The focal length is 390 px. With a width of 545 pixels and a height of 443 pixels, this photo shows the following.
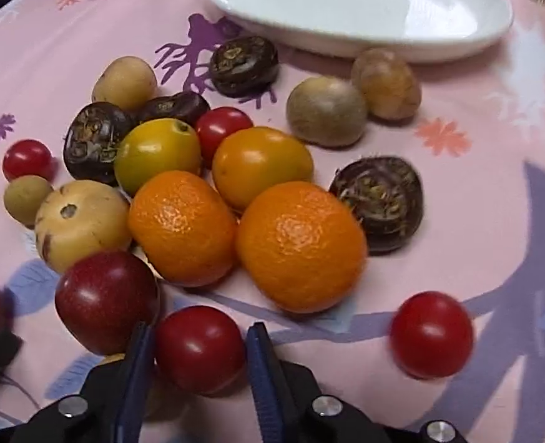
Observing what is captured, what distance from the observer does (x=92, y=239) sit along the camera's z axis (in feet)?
0.455

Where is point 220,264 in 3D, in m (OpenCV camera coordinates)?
(-0.019, 0.016, 0.136)

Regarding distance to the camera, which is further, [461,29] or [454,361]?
[461,29]

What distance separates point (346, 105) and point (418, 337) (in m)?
0.111

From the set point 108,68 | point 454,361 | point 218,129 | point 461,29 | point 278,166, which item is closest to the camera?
point 454,361

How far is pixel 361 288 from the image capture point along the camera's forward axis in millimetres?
149

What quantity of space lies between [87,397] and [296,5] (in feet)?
0.999

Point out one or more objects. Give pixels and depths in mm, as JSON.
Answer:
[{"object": "red cherry tomato", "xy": [199, 349], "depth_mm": 111}, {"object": "red plum", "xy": [104, 299], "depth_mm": 116}]

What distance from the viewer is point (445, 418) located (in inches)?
4.58

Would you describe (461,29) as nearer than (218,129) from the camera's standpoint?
No

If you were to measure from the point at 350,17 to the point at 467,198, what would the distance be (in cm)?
17.4

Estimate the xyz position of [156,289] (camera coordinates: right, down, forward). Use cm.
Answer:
(-4.2, 2.5, 13.3)

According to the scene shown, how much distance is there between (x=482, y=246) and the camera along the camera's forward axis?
0.154 m

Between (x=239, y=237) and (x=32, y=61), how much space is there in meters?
0.298

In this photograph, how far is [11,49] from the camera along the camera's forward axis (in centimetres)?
30.8

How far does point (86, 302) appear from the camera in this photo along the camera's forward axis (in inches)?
4.52

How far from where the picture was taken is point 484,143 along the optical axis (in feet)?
0.617

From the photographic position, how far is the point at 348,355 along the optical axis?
13.5 centimetres
